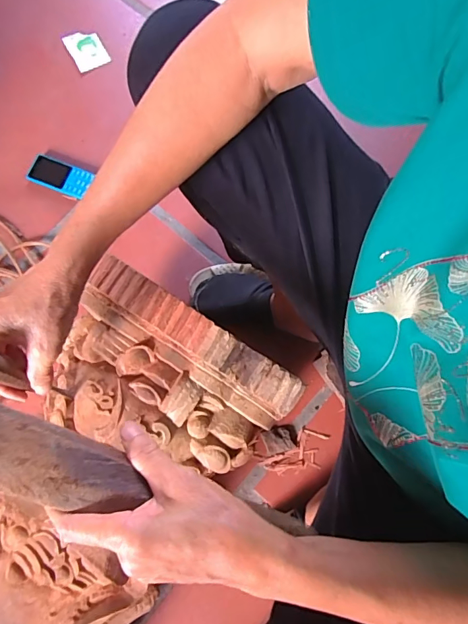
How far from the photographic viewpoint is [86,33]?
818mm

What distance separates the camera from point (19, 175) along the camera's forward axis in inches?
28.84

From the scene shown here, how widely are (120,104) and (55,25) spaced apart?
0.209m

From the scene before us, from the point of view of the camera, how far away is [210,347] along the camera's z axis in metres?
0.460

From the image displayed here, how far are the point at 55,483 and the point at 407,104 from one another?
29.3 cm

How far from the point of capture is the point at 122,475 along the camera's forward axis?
266 millimetres

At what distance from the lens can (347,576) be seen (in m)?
0.261

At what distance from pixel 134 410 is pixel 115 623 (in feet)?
0.870

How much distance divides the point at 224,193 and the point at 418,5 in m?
0.218

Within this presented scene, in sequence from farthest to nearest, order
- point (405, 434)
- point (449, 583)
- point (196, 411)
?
1. point (196, 411)
2. point (405, 434)
3. point (449, 583)

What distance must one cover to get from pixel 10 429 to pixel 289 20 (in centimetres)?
29.0

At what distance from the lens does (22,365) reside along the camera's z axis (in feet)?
1.153

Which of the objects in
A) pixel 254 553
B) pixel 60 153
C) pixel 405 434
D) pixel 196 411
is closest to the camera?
pixel 254 553

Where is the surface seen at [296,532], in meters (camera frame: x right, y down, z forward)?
(0.046, 0.164, 0.305)

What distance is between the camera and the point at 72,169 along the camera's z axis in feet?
2.403

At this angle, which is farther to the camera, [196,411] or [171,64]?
[196,411]

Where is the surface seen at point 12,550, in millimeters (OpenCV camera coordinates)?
(-250, 269, 447)

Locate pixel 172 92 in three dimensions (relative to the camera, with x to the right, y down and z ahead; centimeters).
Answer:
(-4.4, -15.1, 30.5)

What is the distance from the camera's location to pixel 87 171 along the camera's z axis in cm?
73.6

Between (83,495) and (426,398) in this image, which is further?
(426,398)

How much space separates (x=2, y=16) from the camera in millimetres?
806

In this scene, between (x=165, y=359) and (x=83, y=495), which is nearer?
(x=83, y=495)

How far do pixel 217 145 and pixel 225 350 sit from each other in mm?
209
